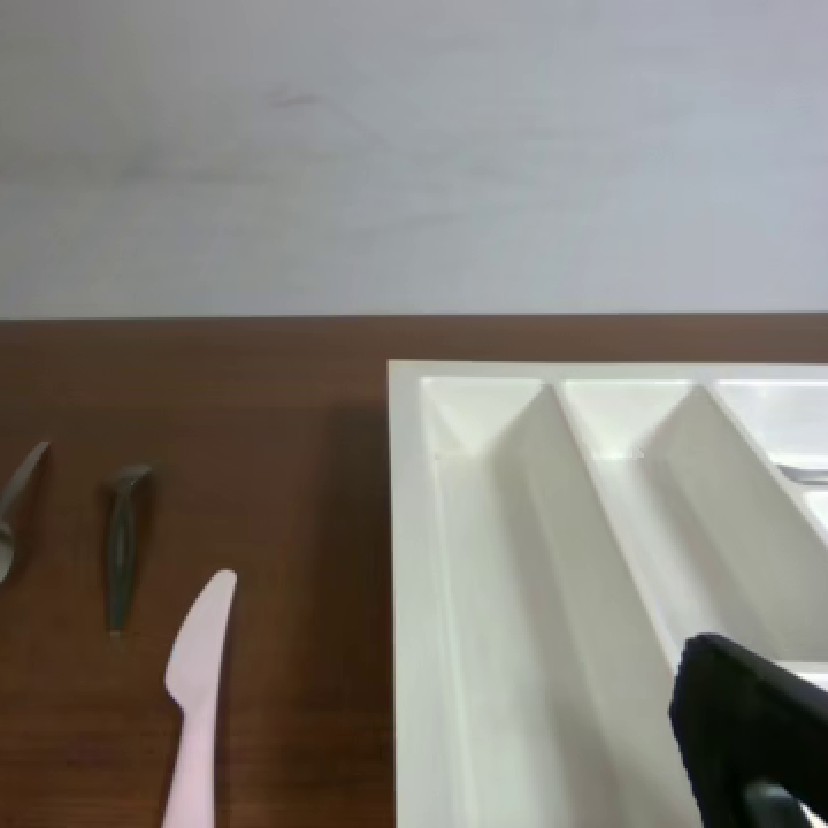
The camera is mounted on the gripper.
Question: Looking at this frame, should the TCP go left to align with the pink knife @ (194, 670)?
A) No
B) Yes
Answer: B

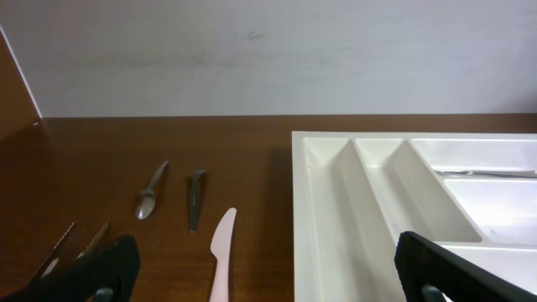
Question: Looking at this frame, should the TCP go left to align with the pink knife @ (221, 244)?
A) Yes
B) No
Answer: A

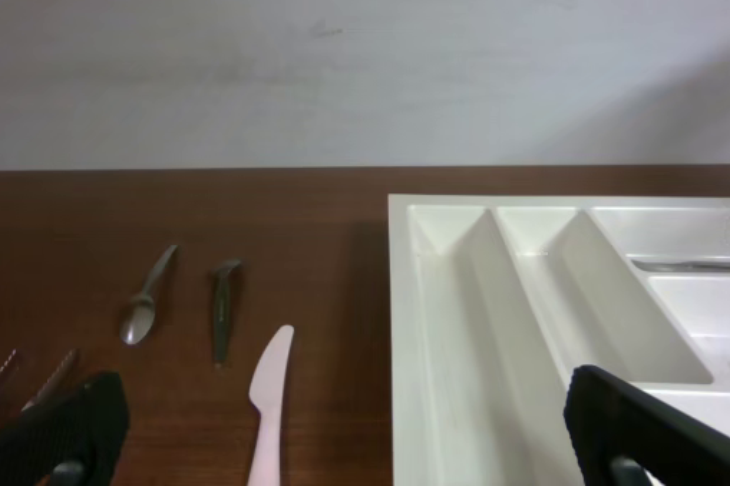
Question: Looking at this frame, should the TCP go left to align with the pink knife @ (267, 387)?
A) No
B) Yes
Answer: B

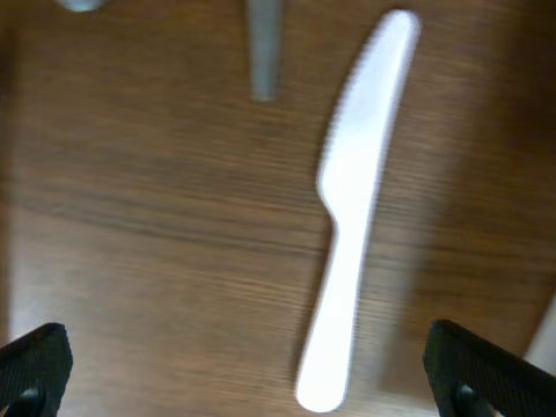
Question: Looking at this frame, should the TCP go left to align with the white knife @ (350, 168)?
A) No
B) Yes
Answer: A

